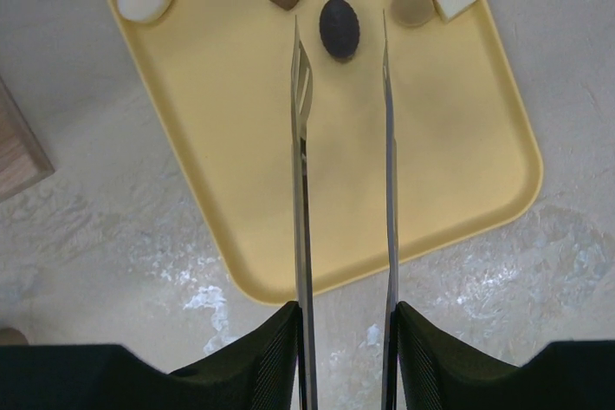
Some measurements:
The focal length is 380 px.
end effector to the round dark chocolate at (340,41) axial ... 15.6 centimeters
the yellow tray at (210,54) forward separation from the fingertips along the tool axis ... 17.5 centimeters
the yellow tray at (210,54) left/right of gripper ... left
